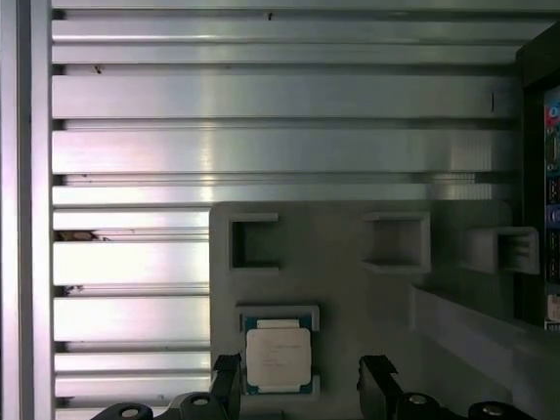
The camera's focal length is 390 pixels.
(1) what is distance between the cpu at <279, 357> and pixel <95, 179>
(in centimeters) Leave out the unit.
Solution: 17.8
(2) What's the range from the camera to the cpu at <279, 357> (centimeters)? Leave out the unit.
Solution: 25.2
(3) I want to know how far pixel <213, 307> is from pixel <358, 300>. (in centimeters) Leave out the unit.
Solution: 10.1
(4) how far is pixel <355, 58> from pixel <351, 91> in real life
(in centimeters) Leave out the unit.
Solution: 2.5
